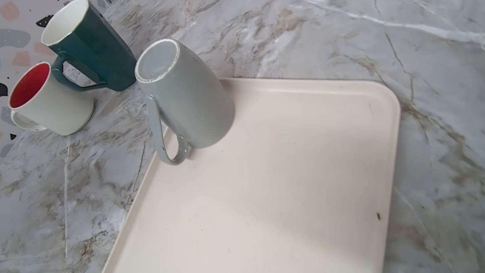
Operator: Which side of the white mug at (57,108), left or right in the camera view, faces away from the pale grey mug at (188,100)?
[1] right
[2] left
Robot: 2
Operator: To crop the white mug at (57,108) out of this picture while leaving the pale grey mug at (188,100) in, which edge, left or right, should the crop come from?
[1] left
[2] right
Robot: 1
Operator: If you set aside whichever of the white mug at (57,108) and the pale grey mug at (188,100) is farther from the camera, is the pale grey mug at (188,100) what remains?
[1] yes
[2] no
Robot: 1
